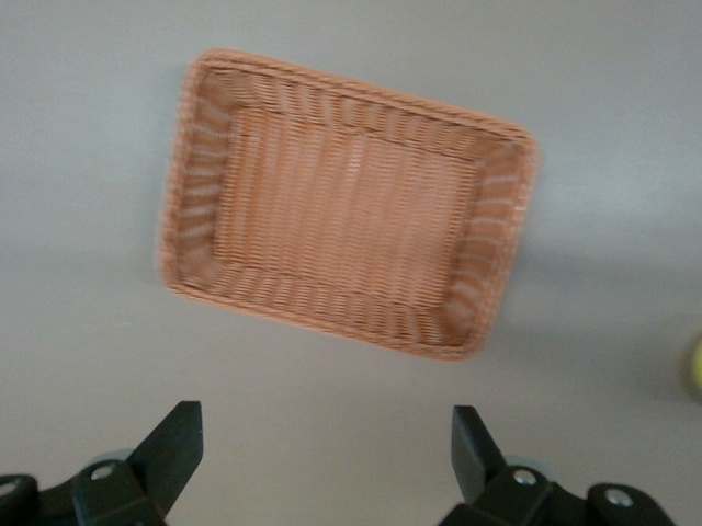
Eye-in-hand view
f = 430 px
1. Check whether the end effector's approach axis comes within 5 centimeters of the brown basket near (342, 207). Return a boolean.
False
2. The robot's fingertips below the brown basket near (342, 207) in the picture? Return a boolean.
True
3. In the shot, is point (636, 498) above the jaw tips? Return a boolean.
False
